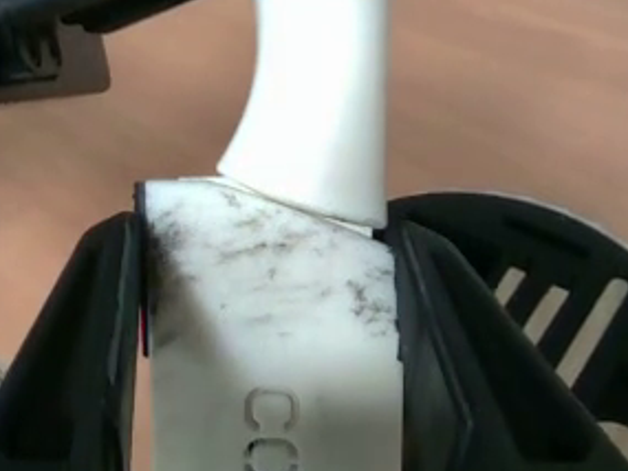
Estimate how far the spot at 613,287 lies from the spot at 371,344 in the physical scene. Give it in centimeters.
Answer: approx. 15.9 cm
Tell me if the spot at 256,406 is beyond 30 cm from the camera.
Answer: no
camera to the spot at 47,454 longer than camera to the spot at 477,163?
Answer: no
does the spot at 371,344 sit closer to the lens than the spot at 100,309 does
Answer: no
The spot at 613,287: less than 15 cm from camera?
Answer: no
Guess how far the spot at 576,441 is from the lens. Give it in centimeters.
Answer: approx. 8.7 cm
Tell me how far it is between the spot at 100,309 and the spot at 576,441. Give it in centimeters.
Answer: approx. 6.2 cm
